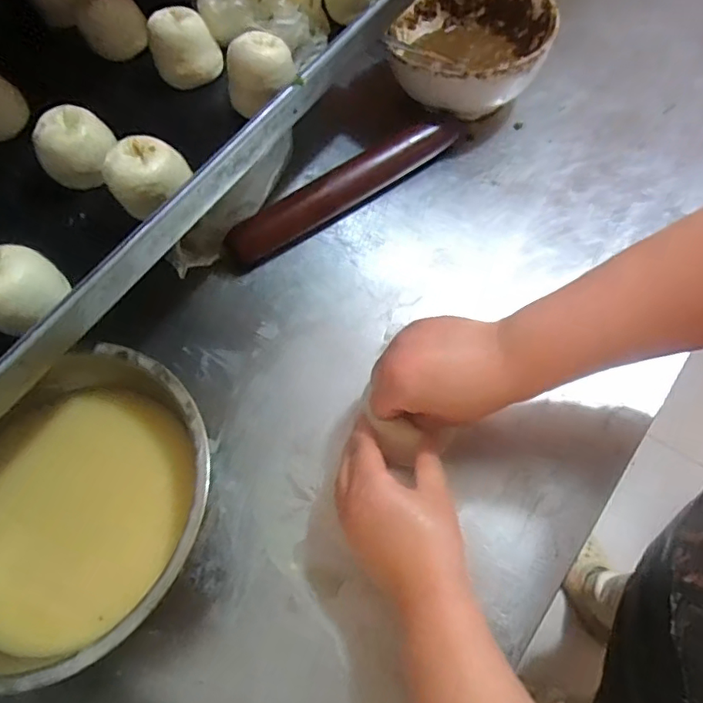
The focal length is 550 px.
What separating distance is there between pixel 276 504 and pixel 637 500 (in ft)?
3.098

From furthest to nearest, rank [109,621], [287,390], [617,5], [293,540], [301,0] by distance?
1. [617,5]
2. [301,0]
3. [287,390]
4. [293,540]
5. [109,621]

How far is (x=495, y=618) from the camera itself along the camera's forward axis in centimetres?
37.0

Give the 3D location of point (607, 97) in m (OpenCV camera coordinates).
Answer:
(0.284, -0.282, 0.606)

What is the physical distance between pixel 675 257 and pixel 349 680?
1.054 feet

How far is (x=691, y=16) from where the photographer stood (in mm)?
677

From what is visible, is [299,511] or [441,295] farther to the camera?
[441,295]

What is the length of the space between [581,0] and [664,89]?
19.5cm

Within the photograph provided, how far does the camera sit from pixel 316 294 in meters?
0.515

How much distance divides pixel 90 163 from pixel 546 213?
411 millimetres

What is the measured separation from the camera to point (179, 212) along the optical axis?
1.323 feet

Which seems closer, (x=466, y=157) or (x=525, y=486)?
(x=525, y=486)

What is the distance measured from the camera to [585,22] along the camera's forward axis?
2.215 feet

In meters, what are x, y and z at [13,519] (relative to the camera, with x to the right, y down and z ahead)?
(-0.240, 0.119, 0.388)

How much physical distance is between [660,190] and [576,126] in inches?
4.65

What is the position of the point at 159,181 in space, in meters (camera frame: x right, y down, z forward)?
(-0.139, -0.123, 0.396)

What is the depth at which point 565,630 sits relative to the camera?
1029 mm

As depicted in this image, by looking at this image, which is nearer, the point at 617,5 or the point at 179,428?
the point at 179,428

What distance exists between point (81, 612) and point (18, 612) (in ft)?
0.128

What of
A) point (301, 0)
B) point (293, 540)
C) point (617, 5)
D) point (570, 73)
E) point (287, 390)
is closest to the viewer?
point (293, 540)

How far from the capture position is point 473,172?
1.864 ft

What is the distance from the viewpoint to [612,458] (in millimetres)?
418

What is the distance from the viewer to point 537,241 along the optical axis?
0.526 m
